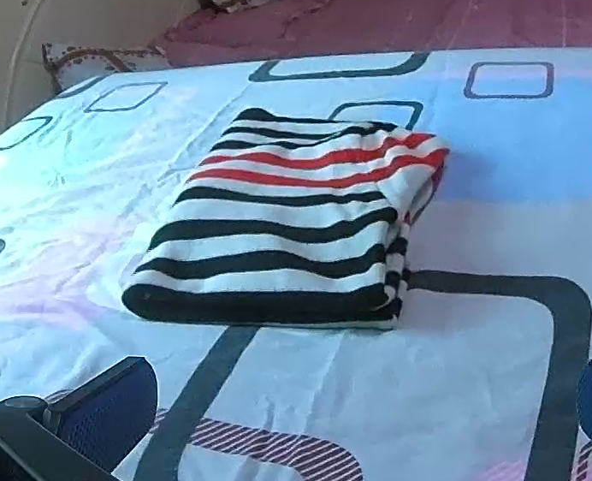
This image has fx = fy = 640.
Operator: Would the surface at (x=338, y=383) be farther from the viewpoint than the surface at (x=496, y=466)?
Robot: yep
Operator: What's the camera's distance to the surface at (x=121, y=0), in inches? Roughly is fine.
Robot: From the lens, the surface at (x=121, y=0) is about 69 inches away.
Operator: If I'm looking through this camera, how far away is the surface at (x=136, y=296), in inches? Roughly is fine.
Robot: Judging by eye, the surface at (x=136, y=296) is 19 inches from the camera.
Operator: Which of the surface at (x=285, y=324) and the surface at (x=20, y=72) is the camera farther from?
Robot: In terms of distance to the camera, between the surface at (x=285, y=324) and the surface at (x=20, y=72) the larger belongs to the surface at (x=20, y=72).
